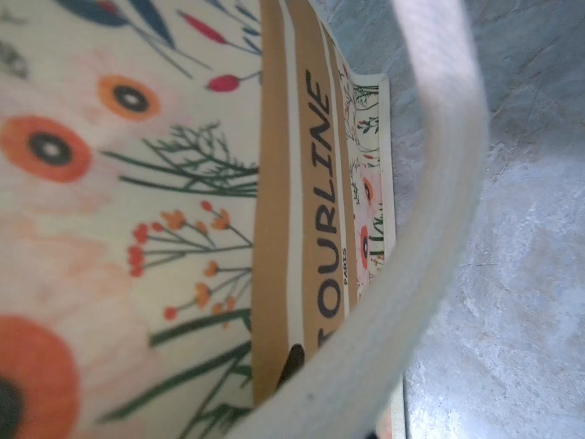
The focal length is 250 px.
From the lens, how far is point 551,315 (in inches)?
6.35

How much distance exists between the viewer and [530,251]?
171 millimetres

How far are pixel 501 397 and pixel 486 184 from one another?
15.2 centimetres

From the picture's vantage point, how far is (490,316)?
183 millimetres

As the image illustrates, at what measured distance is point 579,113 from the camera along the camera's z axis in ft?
0.53

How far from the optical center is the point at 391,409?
0.727 ft

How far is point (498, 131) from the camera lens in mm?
189

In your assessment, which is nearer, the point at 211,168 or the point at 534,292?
the point at 211,168

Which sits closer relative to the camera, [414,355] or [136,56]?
[136,56]

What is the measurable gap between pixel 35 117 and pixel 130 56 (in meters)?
0.03

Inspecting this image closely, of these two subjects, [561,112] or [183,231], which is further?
[561,112]

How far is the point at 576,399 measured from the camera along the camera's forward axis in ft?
0.50

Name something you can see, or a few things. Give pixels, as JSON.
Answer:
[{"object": "white webbing handle", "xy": [444, 151]}]

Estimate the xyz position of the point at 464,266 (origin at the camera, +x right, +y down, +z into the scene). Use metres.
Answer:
(0.144, 0.037, 0.196)

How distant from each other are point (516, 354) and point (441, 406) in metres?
0.07

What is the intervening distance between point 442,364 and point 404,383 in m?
0.04

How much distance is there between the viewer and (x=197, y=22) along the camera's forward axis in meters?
0.08

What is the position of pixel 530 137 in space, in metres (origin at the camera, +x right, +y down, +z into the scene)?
(0.183, -0.059, 0.176)
